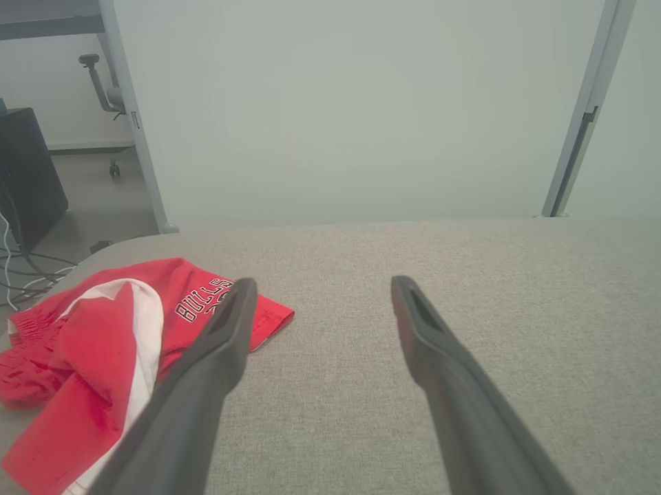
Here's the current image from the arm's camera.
How far away does the surface at x=605, y=410 sit from the point where this was shot?
239mm.
How far away does the surface at x=146, y=293 sit from the point where this was shot?
299mm.
How far away does the surface at x=40, y=104 sit from the point where this was shot?
2446mm.
